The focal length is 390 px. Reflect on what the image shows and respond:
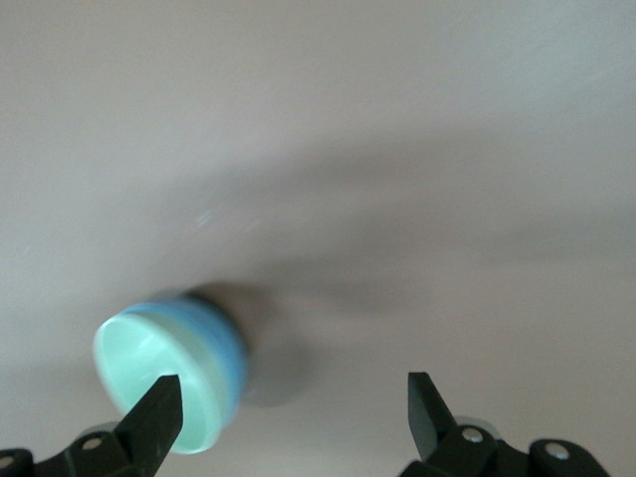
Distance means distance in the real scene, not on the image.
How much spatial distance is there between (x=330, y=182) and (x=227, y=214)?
0.096 m

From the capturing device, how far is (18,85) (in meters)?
0.350

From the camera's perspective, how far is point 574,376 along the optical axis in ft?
0.871

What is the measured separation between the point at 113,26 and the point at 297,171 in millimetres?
188

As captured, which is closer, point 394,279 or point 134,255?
point 394,279

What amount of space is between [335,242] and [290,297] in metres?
0.066

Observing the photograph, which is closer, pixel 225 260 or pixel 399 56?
pixel 399 56

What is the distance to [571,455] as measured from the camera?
0.092m

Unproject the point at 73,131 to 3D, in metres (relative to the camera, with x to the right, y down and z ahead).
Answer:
(-0.225, -0.099, 0.347)

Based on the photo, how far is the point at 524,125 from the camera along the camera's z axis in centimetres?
22.9

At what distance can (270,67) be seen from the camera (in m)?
0.269

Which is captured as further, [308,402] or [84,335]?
[84,335]

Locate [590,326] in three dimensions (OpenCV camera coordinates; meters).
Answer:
(0.179, 0.057, 0.252)

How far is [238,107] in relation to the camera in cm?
28.7

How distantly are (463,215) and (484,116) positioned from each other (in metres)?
0.063

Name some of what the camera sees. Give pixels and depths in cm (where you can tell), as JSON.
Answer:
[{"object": "blue bowl", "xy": [228, 348], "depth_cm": 32.0}, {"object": "green bowl", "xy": [149, 374]}]

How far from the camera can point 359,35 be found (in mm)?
244

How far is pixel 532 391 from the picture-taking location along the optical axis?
0.279 m
